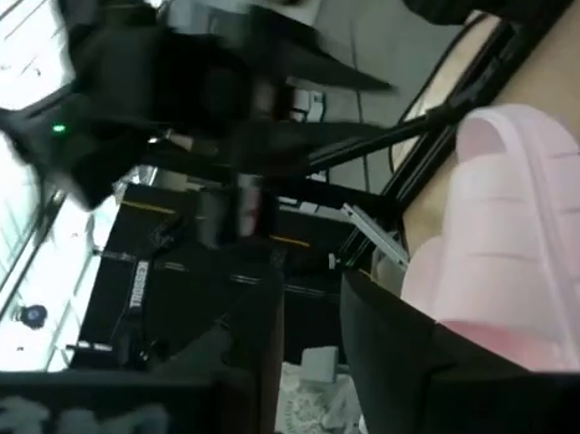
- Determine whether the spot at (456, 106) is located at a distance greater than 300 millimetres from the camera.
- yep
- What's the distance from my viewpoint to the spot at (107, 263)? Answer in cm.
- Somewhere near 223.4 centimetres.
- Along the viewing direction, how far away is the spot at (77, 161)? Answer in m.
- Roughly 0.245 metres from the viewpoint.
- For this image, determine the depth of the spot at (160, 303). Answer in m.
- Roughly 2.329 metres from the viewpoint.
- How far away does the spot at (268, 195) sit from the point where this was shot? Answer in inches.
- 10.2 inches from the camera.
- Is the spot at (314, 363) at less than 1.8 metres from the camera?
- yep
